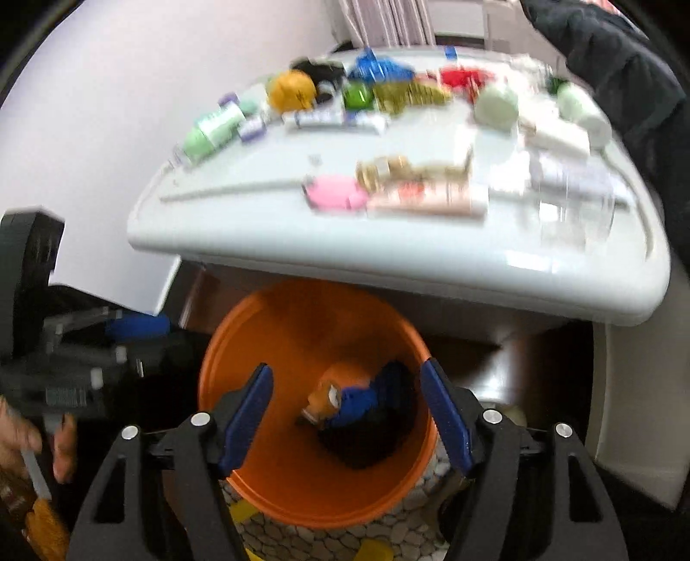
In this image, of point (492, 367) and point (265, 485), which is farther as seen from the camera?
point (492, 367)

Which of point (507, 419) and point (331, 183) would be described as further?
point (331, 183)

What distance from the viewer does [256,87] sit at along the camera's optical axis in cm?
38.1

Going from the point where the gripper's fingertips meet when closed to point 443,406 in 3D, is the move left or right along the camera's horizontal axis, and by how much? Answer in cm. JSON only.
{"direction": "right", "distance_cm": 3.3}

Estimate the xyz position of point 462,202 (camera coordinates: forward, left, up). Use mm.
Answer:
(143, -70, 60)

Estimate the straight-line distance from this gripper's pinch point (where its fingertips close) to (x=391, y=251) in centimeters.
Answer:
7.3

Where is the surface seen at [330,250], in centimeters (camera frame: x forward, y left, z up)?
(16.5, 1.0, 3.1)

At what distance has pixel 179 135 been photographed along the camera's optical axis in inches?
20.60

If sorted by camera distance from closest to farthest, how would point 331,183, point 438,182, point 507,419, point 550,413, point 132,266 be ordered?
point 507,419
point 438,182
point 331,183
point 550,413
point 132,266

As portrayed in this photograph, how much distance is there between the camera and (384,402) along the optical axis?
1.250 feet

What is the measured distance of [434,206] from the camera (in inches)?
5.95

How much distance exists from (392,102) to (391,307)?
0.212 metres

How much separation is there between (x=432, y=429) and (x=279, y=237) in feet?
0.601

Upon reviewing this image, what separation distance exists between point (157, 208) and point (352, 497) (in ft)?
1.388

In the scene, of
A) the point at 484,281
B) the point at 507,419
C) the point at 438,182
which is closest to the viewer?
the point at 507,419

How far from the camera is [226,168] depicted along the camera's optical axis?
25.5cm

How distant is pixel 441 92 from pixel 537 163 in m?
0.151

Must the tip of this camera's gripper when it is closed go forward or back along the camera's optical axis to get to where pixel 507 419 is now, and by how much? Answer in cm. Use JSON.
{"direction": "back", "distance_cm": 6.2}

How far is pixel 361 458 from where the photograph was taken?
0.341m

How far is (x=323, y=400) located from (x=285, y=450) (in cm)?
10.3

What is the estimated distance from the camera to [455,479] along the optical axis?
339 millimetres

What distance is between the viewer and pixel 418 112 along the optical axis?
21.4 cm

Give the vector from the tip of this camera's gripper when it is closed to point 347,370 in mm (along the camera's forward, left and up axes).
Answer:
(317, 2, -84)

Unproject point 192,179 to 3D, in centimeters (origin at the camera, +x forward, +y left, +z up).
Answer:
(27.3, 19.9, 15.5)

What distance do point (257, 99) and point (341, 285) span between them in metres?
0.383

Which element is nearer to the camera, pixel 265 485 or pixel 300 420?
pixel 265 485

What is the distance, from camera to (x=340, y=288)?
24.0 cm
